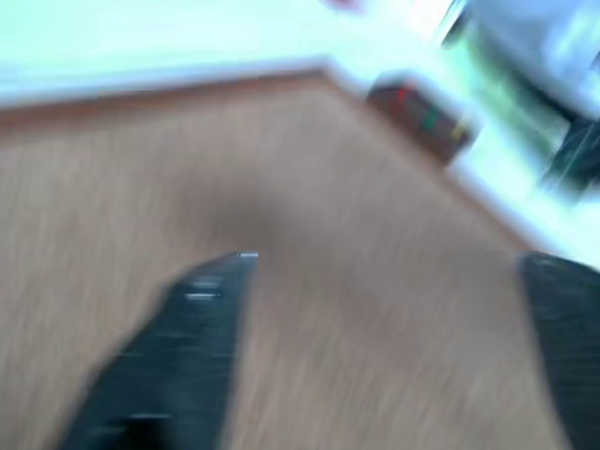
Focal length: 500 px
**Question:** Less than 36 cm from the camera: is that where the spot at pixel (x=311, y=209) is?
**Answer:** yep

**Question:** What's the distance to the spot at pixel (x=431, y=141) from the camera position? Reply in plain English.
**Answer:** The camera is separated from the spot at pixel (x=431, y=141) by 38 cm.

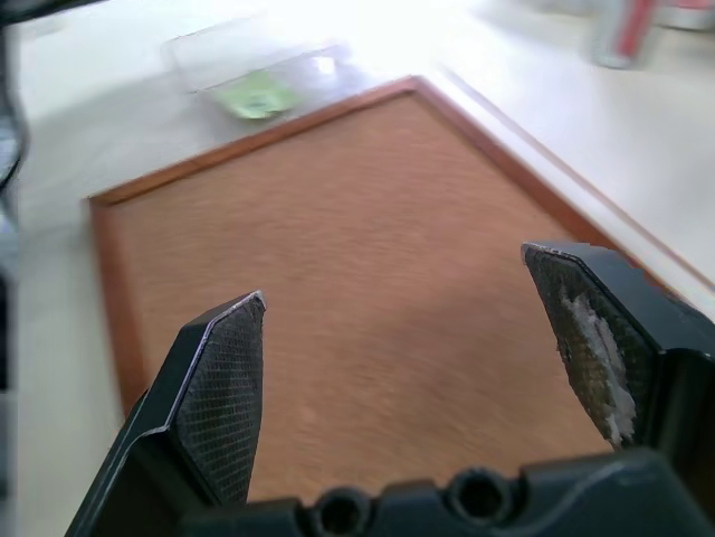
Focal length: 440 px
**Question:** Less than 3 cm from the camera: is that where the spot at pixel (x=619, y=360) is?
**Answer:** nope

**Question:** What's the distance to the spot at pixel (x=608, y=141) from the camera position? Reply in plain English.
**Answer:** The camera is separated from the spot at pixel (x=608, y=141) by 36 cm.

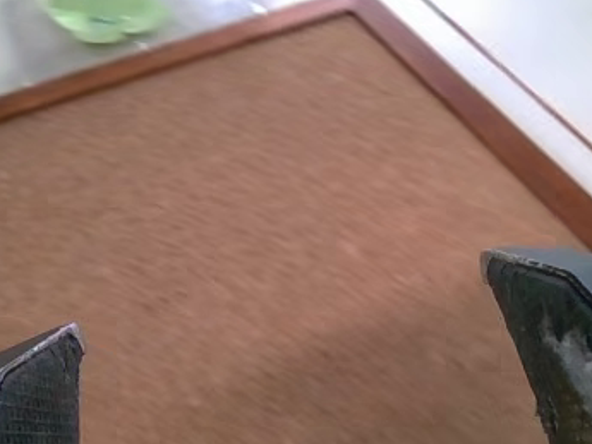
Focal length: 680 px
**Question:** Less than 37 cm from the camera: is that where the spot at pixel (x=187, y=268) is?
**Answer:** yep

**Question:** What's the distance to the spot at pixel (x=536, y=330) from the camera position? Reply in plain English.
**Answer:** The camera is separated from the spot at pixel (x=536, y=330) by 9 cm.

